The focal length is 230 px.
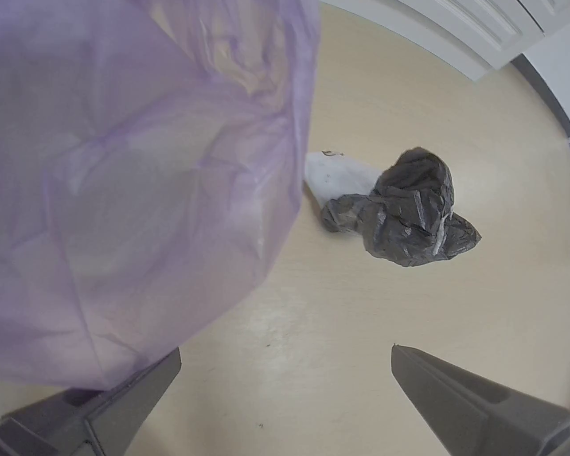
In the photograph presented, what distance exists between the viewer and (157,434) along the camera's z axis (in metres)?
0.190

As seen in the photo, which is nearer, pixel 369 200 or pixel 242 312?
pixel 369 200

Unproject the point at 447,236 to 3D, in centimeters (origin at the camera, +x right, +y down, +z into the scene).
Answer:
(12.9, 0.6, 16.0)

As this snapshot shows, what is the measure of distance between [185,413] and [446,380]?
281mm

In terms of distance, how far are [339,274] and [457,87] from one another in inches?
22.93

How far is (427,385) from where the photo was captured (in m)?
0.062

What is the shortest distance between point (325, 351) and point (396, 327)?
0.115m

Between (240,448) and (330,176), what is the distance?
1.139 feet

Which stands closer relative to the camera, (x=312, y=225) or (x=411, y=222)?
(x=411, y=222)

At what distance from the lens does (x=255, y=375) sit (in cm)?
23.7

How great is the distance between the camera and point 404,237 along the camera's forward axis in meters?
0.170

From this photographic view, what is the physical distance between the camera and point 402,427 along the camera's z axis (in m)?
0.274

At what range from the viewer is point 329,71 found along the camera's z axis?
336 mm

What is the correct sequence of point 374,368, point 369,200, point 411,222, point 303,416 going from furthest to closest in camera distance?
point 374,368, point 303,416, point 369,200, point 411,222

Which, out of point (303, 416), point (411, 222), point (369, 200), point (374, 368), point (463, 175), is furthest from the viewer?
point (463, 175)

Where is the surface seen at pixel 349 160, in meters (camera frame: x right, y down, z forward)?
(0.069, -0.073, 0.238)

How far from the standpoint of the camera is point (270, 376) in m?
0.241

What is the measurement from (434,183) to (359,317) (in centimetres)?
20.4

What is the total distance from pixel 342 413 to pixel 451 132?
0.545 m

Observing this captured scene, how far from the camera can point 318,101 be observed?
318 millimetres

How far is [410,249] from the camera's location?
0.550 ft

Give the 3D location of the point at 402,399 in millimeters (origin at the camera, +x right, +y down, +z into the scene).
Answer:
(184, 265, 280)

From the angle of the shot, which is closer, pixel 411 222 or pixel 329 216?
pixel 411 222
